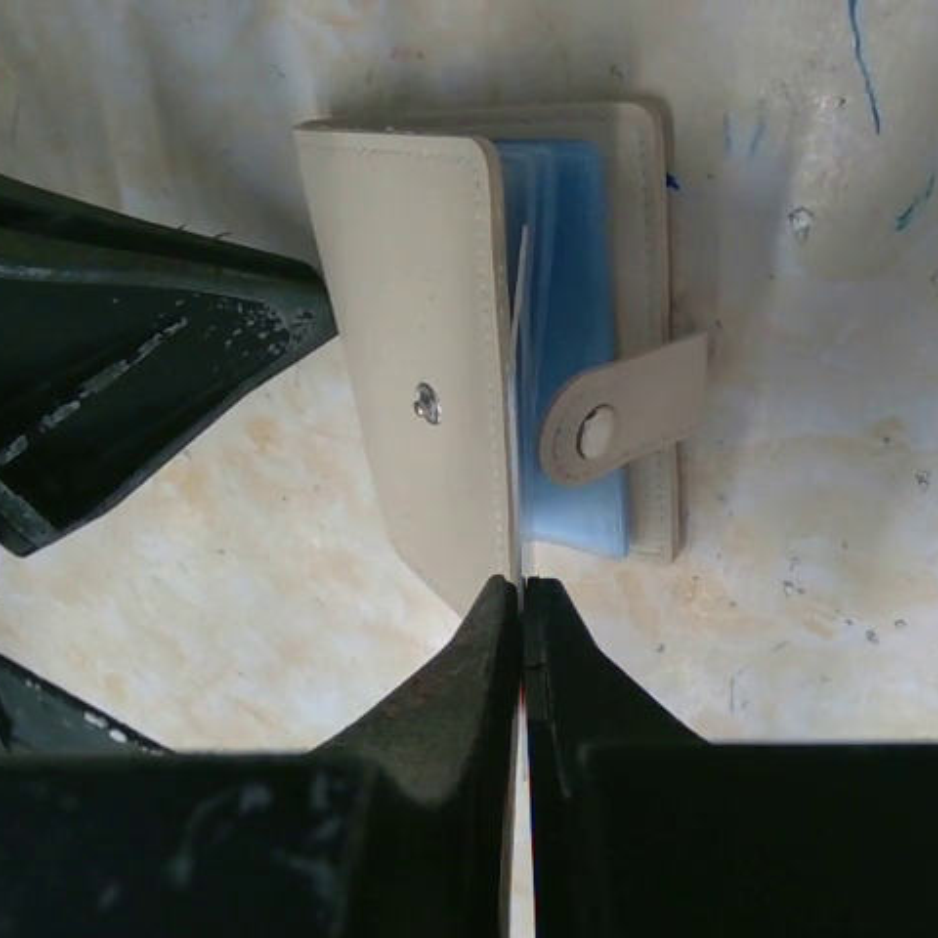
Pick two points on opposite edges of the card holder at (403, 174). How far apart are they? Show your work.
Physical span ≈ 7.0 cm
Opposite edges: (351, 373), (667, 310)
Span in pixels = √((667 - 351)² + (373 - 310)²) = 322 px
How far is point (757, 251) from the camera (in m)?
0.161
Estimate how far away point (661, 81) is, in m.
0.154
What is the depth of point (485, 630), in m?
0.114
